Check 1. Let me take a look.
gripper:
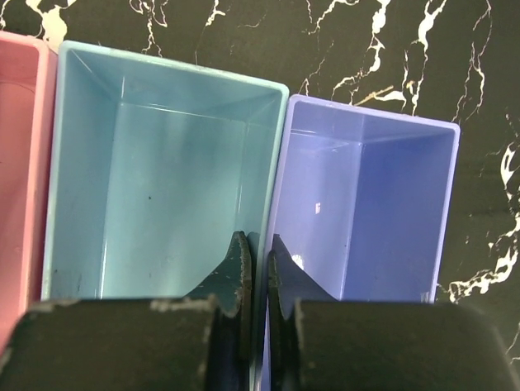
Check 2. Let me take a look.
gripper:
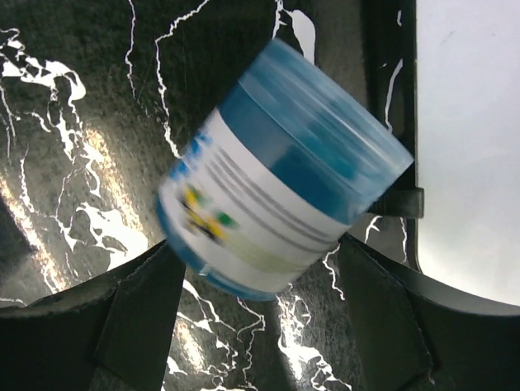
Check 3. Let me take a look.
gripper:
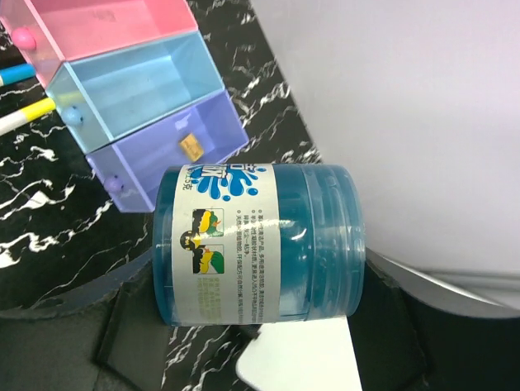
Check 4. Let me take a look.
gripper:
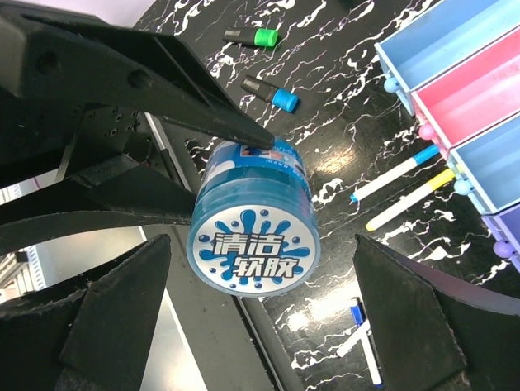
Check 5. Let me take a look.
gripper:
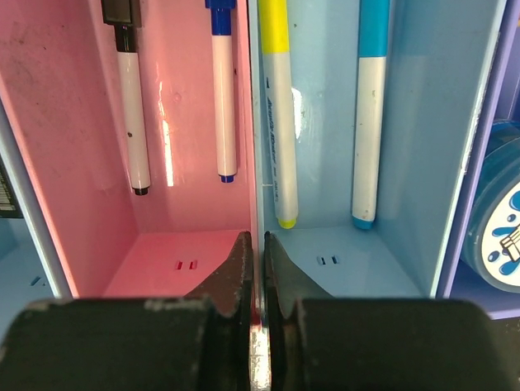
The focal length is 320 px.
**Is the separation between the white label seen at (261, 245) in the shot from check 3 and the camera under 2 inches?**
No

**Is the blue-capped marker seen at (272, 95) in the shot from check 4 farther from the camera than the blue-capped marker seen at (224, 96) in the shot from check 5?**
Yes

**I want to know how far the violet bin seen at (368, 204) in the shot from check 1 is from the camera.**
7.5 inches

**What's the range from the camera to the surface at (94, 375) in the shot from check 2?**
2.8 inches

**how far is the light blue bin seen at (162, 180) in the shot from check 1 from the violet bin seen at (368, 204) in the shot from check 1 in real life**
4.7 inches

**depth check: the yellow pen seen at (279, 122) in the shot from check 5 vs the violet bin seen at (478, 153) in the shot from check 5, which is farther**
The yellow pen

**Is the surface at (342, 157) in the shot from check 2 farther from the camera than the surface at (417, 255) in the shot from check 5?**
No

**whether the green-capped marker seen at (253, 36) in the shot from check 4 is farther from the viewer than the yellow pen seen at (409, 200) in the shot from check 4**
Yes

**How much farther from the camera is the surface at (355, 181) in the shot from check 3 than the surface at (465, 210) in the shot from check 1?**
16.5 inches

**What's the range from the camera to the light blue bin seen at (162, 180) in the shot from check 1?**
7.0 inches

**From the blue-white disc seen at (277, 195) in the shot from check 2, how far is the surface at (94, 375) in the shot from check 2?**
2.4 inches

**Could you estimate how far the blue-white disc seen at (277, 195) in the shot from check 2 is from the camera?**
3.7 inches

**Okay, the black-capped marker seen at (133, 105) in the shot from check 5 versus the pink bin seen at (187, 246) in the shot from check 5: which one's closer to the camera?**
The black-capped marker

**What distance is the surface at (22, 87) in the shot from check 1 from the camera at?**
6.2 inches

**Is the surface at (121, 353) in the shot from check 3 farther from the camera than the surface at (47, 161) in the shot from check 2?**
No

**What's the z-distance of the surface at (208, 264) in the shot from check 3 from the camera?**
4.0 inches

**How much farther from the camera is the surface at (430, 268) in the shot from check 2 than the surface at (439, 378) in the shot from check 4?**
2.9 inches

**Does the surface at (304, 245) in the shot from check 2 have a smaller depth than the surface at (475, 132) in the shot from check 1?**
Yes

